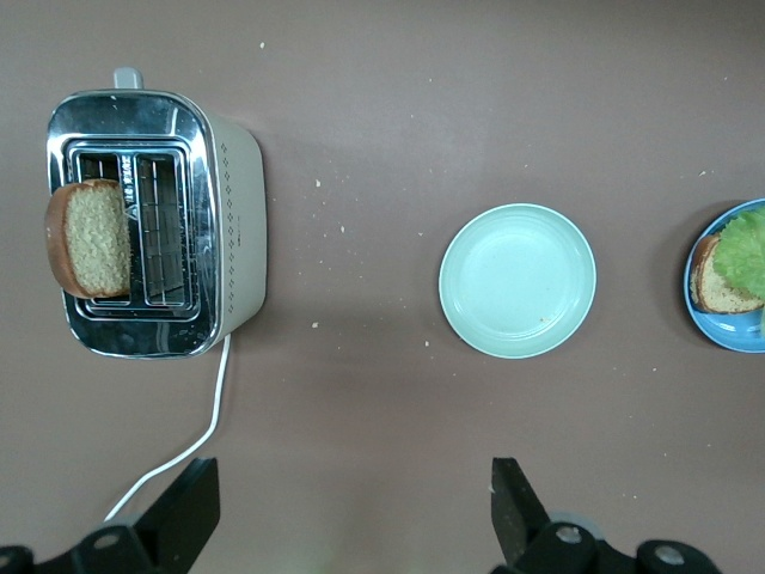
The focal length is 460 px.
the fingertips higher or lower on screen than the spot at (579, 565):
Higher
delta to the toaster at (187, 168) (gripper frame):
Left by 16.8 cm, then up by 15.1 cm, then forward by 26.0 cm
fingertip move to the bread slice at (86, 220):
Left by 24.8 cm, then up by 10.3 cm, then forward by 24.0 cm
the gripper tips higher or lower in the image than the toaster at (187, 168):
Lower
